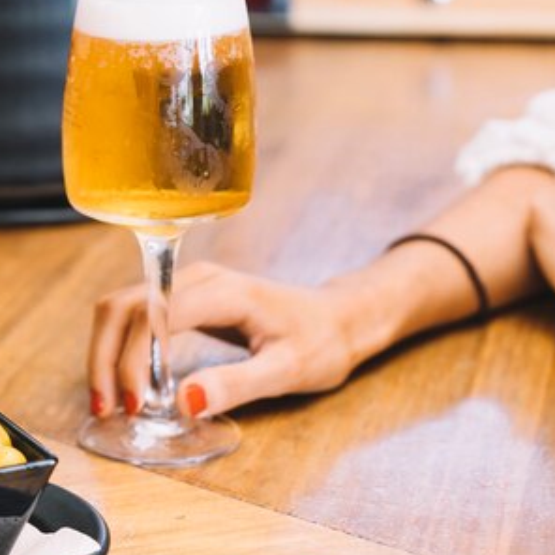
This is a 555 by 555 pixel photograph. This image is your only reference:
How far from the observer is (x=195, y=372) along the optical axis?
1.08 meters

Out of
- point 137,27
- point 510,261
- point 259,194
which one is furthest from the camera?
point 259,194

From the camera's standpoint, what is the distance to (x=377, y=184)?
1.59m

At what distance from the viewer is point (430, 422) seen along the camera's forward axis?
1.08m

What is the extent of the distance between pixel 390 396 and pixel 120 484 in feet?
0.74

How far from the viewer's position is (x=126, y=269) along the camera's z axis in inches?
53.0

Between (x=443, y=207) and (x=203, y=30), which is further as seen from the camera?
(x=443, y=207)

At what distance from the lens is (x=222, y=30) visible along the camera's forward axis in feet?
3.19

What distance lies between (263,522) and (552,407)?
26 cm

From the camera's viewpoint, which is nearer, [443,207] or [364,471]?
[364,471]

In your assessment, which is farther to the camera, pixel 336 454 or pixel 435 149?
pixel 435 149

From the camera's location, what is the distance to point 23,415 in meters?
1.07

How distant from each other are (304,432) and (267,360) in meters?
0.05

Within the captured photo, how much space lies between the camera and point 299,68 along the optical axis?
204 cm

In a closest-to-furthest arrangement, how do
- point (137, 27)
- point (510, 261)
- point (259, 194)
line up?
point (137, 27) → point (510, 261) → point (259, 194)

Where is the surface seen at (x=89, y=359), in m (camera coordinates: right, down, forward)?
(-0.11, 0.05, 1.08)

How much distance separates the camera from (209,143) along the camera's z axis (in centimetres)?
97

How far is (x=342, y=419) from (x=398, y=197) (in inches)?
19.5

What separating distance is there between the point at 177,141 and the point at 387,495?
219mm

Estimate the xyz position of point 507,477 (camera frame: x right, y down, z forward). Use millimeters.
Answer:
(126, 109, 1000)

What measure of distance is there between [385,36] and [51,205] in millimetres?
823

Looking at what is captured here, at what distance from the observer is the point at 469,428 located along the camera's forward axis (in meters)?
1.07

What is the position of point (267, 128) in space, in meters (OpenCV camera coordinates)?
(-0.01, -0.15, 1.78)
